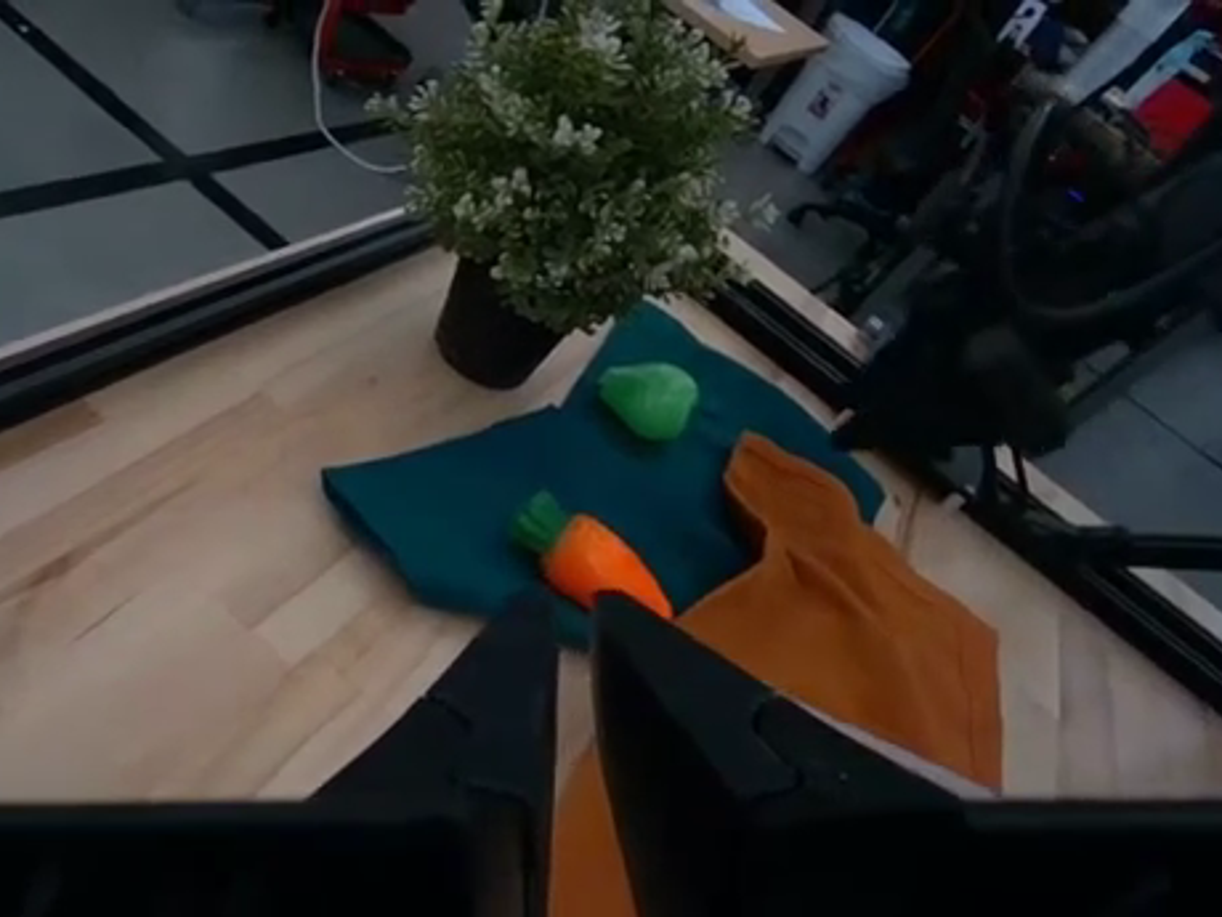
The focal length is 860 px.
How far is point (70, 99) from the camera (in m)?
2.12
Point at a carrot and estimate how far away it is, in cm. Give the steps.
Location: (588, 562)
Opposite edges: (569, 596), (618, 537)
Span in pixels = sqrt((618 - 569)**2 + (596 - 537)**2) = 77 px
True span ~ 3.7 cm
Depth = focal length * true span / span in pixels = 860 * 3.7 / 77 = 41.3 cm
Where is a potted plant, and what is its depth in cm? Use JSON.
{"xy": [572, 131], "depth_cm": 36.7}
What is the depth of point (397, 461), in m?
0.44
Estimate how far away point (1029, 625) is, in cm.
62.2
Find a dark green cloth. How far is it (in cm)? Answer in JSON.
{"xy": [429, 503], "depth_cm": 42.3}
